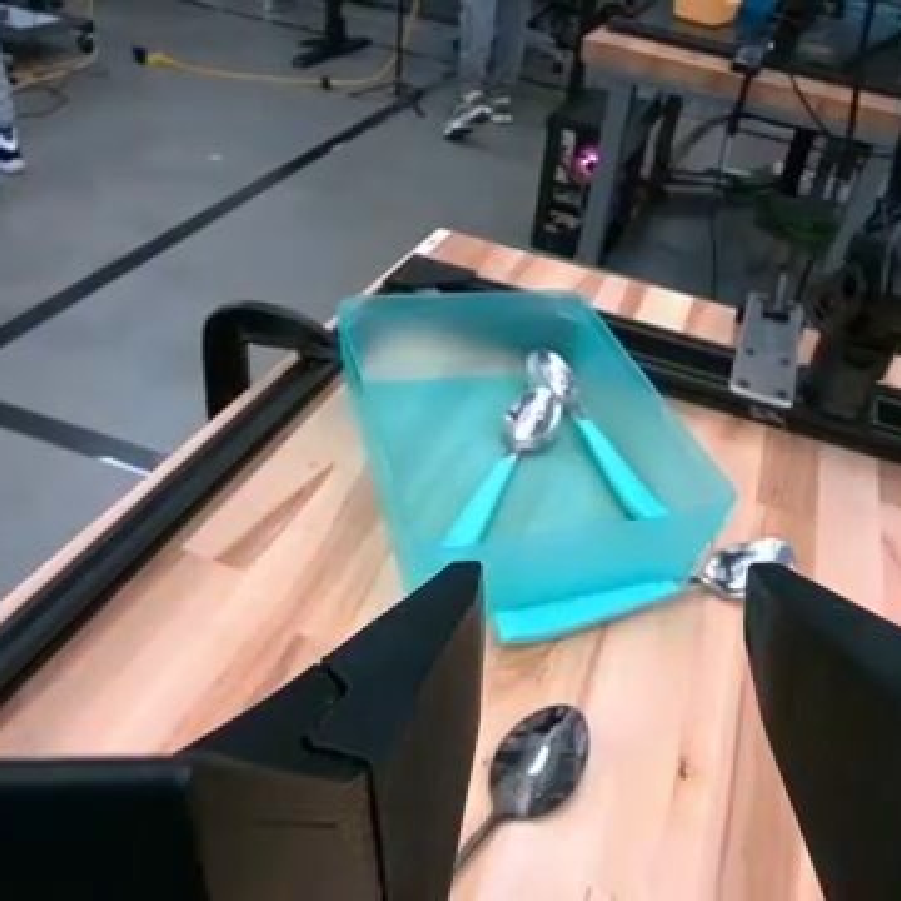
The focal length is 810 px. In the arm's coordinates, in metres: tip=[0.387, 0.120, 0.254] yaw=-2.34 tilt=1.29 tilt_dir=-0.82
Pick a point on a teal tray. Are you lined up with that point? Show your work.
Teal tray: at (531, 476)
Going straight down, the gripper lands: below the image
Error right in the image ~ 0.021 m
Error up in the image ~ 0.350 m
Image right, in the arm's axes = (cos(yaw), sin(yaw)) = (cos(-2.34), sin(-2.34)) = (-0.696, -0.718)
Image up, in the arm's axes = (-sin(yaw), cos(yaw)) = (0.718, -0.696)
Move = error right * image right + error up * image up = 0.021 * (-0.696, -0.718) + 0.350 * (0.718, -0.696) = (0.237, -0.259) m
Target = tip + move = (0.387, 0.120) + (0.237, -0.259) = (0.624, -0.139) m
Length of the move = sqrt(0.237**2 + (-0.259)**2) = 0.351 m
Lined up (within 0.02 m)? 0.351 >= 0.02, so no
